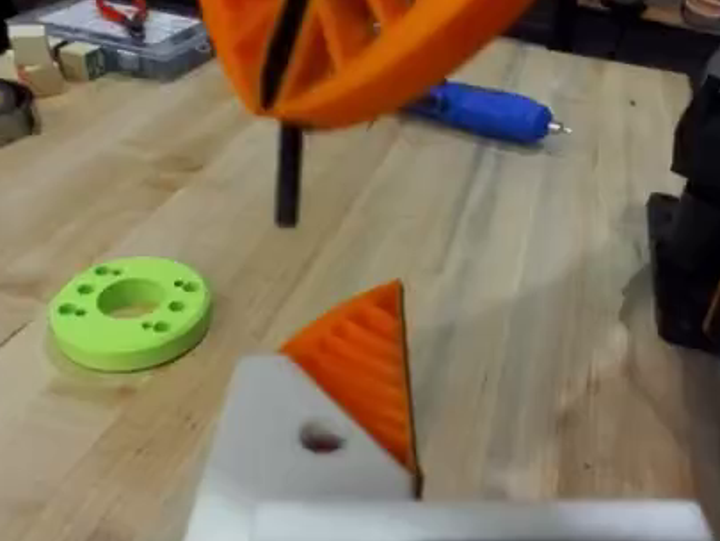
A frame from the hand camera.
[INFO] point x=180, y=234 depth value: 0.486 meters.
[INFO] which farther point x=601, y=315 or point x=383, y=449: Point x=601, y=315.
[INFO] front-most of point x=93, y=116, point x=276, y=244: Point x=276, y=244.
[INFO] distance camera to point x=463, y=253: 0.488 meters.
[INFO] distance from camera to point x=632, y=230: 0.528 meters.
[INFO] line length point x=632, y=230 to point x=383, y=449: 0.461 meters.
